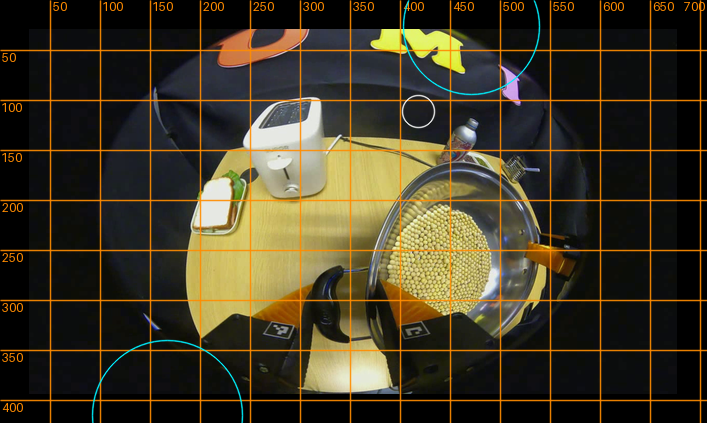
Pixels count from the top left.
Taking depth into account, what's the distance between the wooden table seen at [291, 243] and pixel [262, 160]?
174 millimetres.
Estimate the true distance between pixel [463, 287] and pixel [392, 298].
139 millimetres.
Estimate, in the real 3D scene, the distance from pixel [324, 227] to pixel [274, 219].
103 millimetres.
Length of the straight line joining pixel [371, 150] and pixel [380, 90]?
197 millimetres.
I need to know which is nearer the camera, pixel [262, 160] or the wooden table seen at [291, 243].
Pixel [262, 160].
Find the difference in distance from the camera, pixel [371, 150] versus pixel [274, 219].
121 millimetres.
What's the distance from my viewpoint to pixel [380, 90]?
313 millimetres.
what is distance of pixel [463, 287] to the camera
160 millimetres.
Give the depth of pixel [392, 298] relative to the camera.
99 millimetres.
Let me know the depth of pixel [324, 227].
305 millimetres.
